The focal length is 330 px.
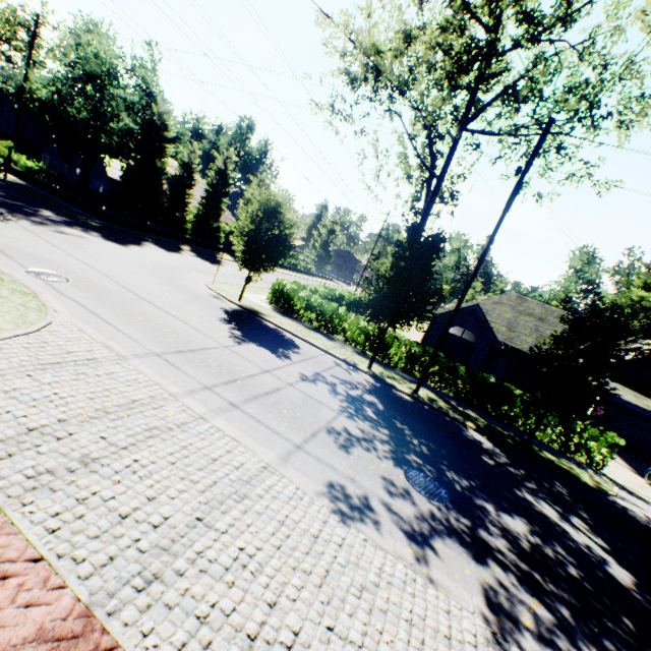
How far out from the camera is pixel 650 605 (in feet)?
22.5

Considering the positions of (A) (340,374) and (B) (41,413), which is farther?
(A) (340,374)

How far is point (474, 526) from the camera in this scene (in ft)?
23.0

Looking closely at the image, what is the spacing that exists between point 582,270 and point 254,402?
87491mm

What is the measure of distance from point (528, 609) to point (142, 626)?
5865 mm

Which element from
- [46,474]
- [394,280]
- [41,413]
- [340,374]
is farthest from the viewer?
[394,280]

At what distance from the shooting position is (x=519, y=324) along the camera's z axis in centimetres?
2591

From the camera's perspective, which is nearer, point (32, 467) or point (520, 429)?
point (32, 467)

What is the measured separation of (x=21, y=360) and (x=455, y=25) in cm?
1951

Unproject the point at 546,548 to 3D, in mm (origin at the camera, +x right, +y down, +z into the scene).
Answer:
(4960, 5005, 7297)

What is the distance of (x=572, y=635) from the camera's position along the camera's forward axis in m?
5.25

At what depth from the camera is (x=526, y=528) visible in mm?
7750

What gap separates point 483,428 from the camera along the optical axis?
1366cm

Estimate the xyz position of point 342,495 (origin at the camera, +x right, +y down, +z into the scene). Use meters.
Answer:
(0.32, 3.26, 6.22)

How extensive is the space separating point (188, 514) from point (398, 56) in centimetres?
2225

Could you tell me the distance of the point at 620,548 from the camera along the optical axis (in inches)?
342

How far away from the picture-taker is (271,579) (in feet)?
13.5

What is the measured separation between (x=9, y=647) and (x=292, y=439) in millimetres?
5026

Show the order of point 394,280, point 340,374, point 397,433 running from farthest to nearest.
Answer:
point 394,280 → point 340,374 → point 397,433

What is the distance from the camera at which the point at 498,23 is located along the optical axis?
45.6 feet

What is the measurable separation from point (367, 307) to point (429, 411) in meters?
5.20

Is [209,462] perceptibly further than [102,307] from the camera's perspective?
No

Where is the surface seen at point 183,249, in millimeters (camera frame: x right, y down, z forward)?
(-12574, -6715, 28844)
